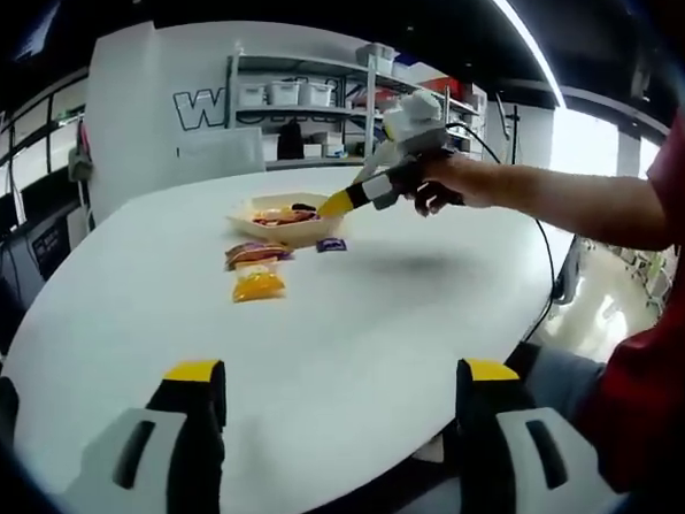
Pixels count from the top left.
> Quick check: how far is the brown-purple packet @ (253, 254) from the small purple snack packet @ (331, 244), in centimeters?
It comes to 11.6cm.
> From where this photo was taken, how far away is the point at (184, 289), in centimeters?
23.7cm or so.
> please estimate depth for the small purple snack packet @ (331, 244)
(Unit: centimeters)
Approximately 35.5cm.
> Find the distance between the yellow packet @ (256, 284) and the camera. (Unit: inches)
Close to 9.2in.
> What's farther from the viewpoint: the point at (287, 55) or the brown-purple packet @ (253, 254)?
The point at (287, 55) is the more distant one.
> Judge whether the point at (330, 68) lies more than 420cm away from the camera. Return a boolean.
False
